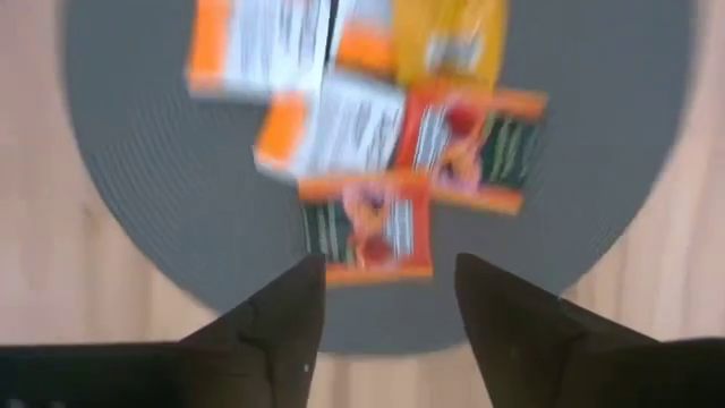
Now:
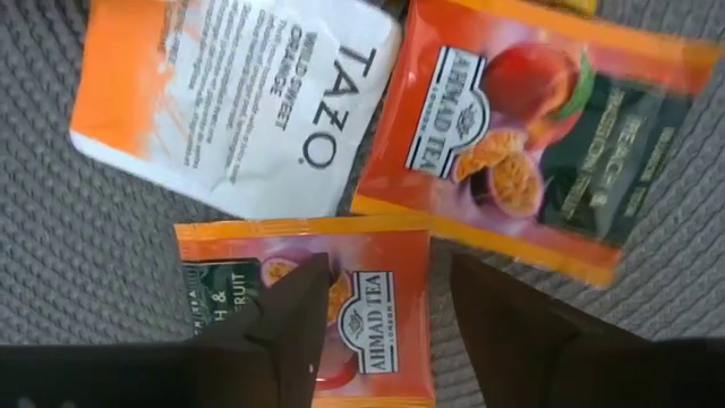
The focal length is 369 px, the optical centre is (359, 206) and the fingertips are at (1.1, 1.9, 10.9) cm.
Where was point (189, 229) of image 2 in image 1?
[306, 182]
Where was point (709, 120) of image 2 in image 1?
[550, 130]
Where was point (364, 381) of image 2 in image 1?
[396, 258]
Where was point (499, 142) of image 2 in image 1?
[454, 148]
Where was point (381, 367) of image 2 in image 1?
[405, 250]
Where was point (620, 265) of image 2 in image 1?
[522, 202]
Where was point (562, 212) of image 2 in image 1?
[490, 179]
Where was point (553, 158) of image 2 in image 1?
[481, 153]
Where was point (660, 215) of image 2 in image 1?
[538, 174]
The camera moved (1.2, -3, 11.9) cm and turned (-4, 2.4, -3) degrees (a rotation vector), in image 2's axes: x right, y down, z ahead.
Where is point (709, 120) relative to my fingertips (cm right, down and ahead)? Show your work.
Same point in image 1: (550, 130)
Lens distortion: small
With the camera's turn undone = (550, 130) rotated by (4, -2.4, 3) degrees = (538, 114)
Parallax in x = 538 - 709 = -171 px
Pixels from centre = 538 - 359 = 179 px
Depth = (focal length * move right - pixels from centre * move ahead) / parallax = (369 * 1.2 - 179 * 11.9) / (-171) = (442.8 - 2130.1) / (-171) = -1687.3 / (-171) = 9.9 cm
Right of the camera = (x - centre x) * depth / focal length = (709 - 359) * 9.9 / 369 = 9.4 cm
Down from the camera = (y - centre y) * depth / focal length = (120 - 206) * 9.9 / 369 = -2.3 cm
From the fingertips = (right, down, depth) - fingertips = (9.4, -2.3, 9.9) - (1.1, 1.9, 10.9) = (8.3, -4.2, -1.0) cm
Would closing now pinch that exact spot? no
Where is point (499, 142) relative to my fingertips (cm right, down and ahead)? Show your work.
Same point in image 1: (454, 148)
Lens distortion: small
With the camera's turn undone = (454, 148) rotated by (4, -2.4, 3) degrees = (442, 127)
Parallax in x = 442 - 499 = -57 px
Pixels from centre = 442 - 359 = 83 px
Depth = (focal length * move right - pixels from centre * move ahead) / parallax = (369 * 1.2 - 83 * 11.9) / (-57) = (442.8 - 987.7) / (-57) = -544.9 / (-57) = 9.6 cm
Right of the camera = (x - centre x) * depth / focal length = (499 - 359) * 9.6 / 369 = 3.6 cm
Down from the camera = (y - centre y) * depth / focal length = (142 - 206) * 9.6 / 369 = -1.7 cm
From the fingertips = (right, down, depth) - fingertips = (3.6, -1.7, 9.6) - (1.1, 1.9, 10.9) = (2.5, -3.6, -1.3) cm
Would closing now pinch that exact spot? no
